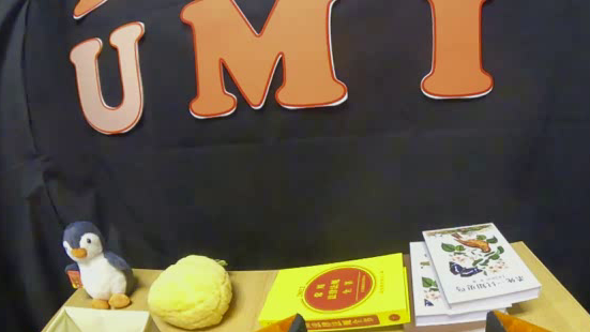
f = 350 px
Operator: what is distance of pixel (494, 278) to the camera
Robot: Approximately 449 mm.
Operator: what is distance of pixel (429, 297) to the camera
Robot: Approximately 485 mm.
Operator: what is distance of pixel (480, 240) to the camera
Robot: Approximately 562 mm.
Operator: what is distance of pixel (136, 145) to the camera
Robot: Approximately 861 mm.
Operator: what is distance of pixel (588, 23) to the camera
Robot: Approximately 516 mm.
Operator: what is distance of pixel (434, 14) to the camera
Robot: Approximately 607 mm.
